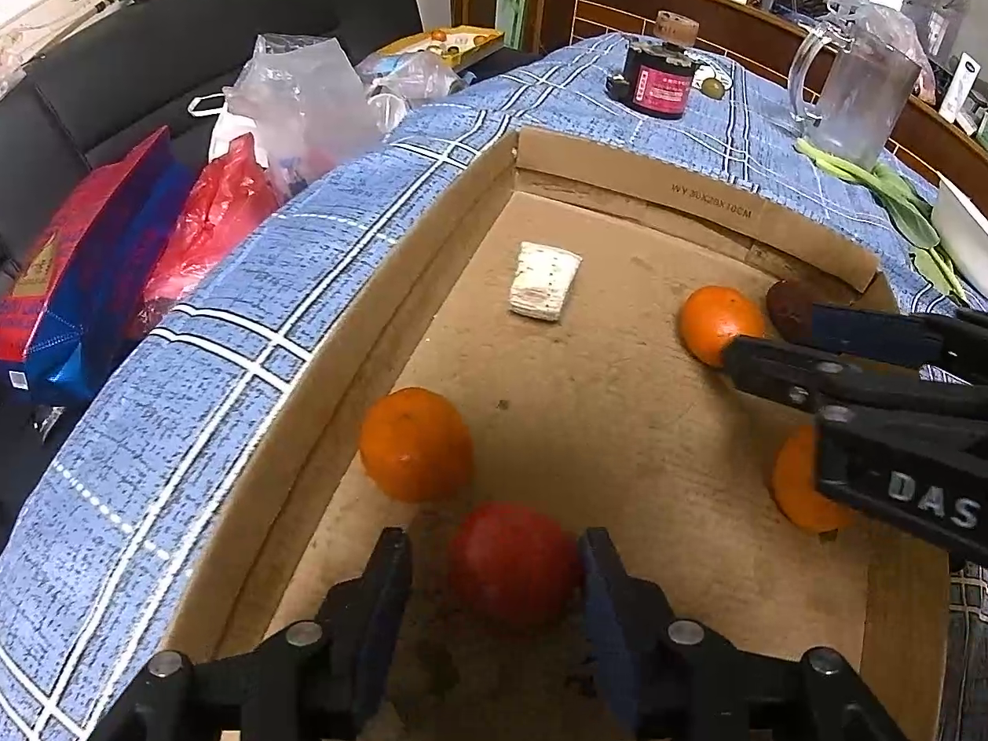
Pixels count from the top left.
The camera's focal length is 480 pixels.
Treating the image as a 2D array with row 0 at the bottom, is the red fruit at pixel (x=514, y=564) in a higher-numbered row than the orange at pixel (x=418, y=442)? No
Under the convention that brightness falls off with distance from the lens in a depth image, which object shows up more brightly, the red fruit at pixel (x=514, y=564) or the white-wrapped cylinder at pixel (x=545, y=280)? The red fruit
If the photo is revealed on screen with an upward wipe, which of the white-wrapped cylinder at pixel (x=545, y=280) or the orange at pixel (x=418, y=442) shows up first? The orange
